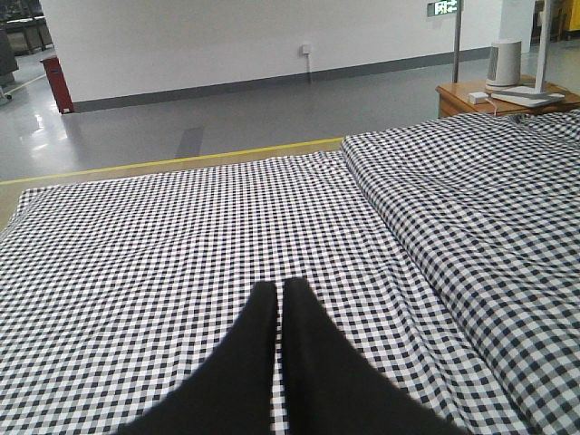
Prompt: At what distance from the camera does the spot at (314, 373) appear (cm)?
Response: around 7.4 cm

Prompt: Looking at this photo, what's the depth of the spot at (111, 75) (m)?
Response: around 4.538 m

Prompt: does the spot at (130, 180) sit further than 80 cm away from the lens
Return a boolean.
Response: true

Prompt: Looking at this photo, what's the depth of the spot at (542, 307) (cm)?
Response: around 61.4 cm

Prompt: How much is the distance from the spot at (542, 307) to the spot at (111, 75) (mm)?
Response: around 4638 mm

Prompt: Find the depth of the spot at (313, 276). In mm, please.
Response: around 871 mm

